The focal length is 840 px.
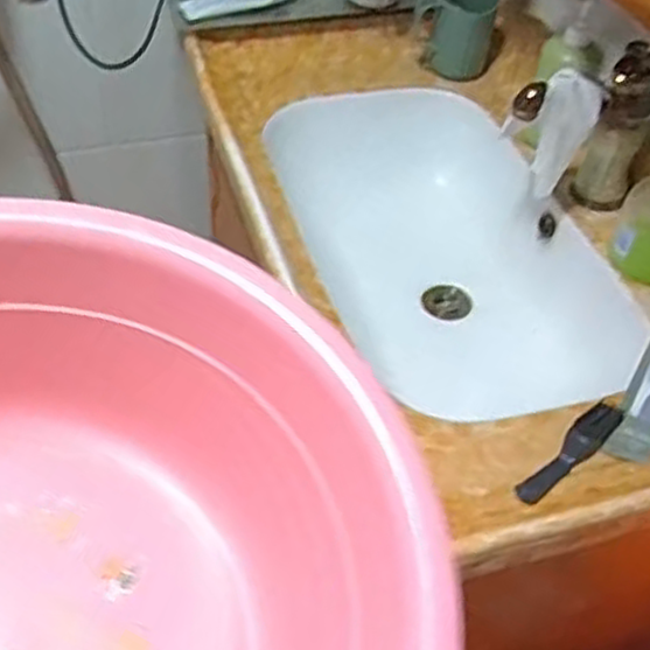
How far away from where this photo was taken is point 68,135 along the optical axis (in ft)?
4.241

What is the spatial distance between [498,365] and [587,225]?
0.217 meters

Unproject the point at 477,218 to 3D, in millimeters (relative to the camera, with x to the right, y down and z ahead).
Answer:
(205, -143, 1129)

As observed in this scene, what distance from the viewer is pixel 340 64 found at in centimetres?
121.2

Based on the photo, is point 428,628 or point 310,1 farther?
point 310,1

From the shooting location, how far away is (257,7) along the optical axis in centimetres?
118.3

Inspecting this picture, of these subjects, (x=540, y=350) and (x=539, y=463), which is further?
(x=540, y=350)

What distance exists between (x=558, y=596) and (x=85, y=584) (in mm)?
702

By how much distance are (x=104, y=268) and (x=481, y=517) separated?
0.369 meters

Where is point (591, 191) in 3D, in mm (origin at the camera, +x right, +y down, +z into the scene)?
(318, -159, 1007)

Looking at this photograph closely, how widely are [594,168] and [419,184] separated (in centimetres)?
26.9

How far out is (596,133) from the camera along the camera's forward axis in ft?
3.162

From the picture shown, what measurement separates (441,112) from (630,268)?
1.180ft

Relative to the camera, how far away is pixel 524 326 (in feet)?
3.552

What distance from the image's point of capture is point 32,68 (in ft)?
3.937

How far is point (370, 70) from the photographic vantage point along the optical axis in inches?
47.95

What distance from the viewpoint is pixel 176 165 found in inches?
54.32

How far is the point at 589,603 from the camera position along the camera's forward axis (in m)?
1.096

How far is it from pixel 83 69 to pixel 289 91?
321 mm

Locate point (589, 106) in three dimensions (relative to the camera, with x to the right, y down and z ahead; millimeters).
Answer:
(277, -228, 879)

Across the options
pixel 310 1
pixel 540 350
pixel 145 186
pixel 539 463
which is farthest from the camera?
pixel 145 186

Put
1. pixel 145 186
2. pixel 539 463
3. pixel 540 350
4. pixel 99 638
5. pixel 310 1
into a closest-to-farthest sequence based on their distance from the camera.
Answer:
1. pixel 99 638
2. pixel 539 463
3. pixel 540 350
4. pixel 310 1
5. pixel 145 186

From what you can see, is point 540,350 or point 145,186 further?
point 145,186
